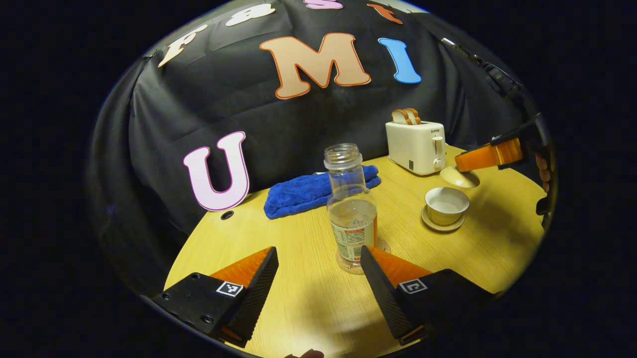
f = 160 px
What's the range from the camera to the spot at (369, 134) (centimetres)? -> 57.5 centimetres
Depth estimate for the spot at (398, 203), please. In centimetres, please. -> 32.8 centimetres
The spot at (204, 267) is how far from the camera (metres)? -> 0.237 metres
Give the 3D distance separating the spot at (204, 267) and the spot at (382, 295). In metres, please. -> 0.365 metres
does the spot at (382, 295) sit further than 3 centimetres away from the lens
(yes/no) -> yes
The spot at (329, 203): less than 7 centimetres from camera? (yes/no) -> no
